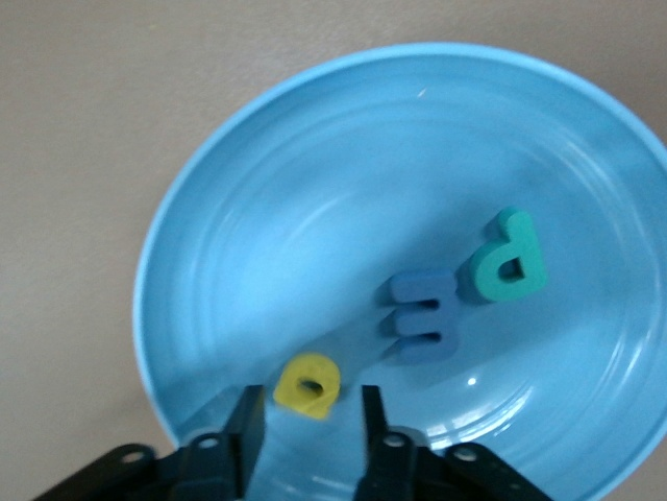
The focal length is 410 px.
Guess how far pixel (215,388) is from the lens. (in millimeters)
160 mm
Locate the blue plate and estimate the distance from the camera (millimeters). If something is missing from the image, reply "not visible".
(313,209), 144 mm
